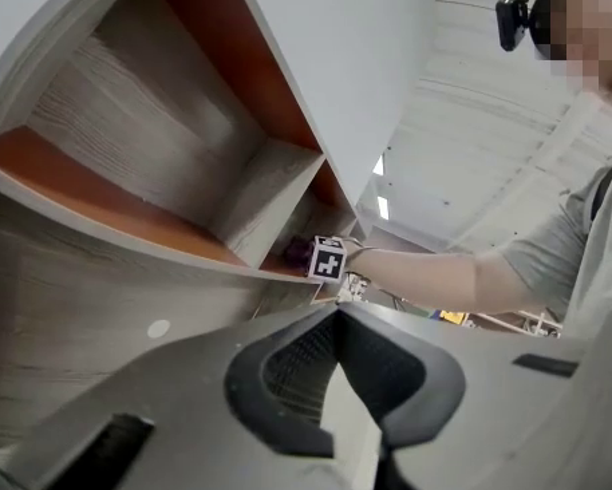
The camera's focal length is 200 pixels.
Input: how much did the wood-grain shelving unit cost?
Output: I can't tell what it cost from a photo.
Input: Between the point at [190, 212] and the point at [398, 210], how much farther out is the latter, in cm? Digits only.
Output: 447.9
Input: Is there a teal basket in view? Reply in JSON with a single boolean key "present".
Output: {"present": false}
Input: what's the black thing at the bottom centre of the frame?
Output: It's a pair of black gripper fingers with ridged inner surfaces.
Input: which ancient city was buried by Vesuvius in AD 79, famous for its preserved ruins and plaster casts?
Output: Pompeii
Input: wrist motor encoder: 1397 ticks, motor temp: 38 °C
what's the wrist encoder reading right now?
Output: The wrist encoder reads 1397 ticks.
